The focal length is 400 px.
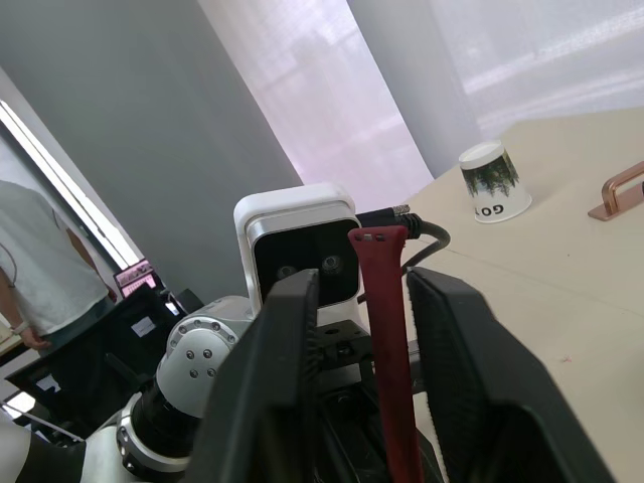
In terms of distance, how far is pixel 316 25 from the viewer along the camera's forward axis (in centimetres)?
117.6

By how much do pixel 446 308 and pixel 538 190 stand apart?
53.6 cm

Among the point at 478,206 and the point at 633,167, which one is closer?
the point at 633,167

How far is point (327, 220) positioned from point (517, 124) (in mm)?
759

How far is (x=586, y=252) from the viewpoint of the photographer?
385 mm

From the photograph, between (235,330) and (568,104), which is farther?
(568,104)

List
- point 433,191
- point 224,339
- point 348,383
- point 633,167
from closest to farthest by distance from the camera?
1. point 348,383
2. point 224,339
3. point 633,167
4. point 433,191

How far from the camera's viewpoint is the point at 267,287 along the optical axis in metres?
0.144

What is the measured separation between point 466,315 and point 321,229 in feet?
0.248

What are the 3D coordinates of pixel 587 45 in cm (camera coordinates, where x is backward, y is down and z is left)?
(-71.5, -35.0, -48.8)

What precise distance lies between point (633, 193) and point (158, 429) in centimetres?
48.6

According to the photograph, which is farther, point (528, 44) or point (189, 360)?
point (528, 44)

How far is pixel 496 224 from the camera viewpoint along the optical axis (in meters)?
0.511

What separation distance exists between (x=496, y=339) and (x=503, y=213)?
1.607 feet

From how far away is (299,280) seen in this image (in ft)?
0.308

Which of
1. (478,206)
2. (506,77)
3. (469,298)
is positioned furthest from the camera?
(506,77)

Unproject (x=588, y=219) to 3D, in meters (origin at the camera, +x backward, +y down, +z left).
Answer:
(-0.425, -0.018, -0.291)

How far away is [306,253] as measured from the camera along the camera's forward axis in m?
0.142

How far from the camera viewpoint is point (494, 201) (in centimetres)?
50.8

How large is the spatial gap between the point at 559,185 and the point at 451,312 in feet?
1.744

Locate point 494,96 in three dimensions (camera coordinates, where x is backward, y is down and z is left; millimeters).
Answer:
(-986, -354, -436)

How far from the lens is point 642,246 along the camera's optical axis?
0.353 meters

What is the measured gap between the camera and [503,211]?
508mm
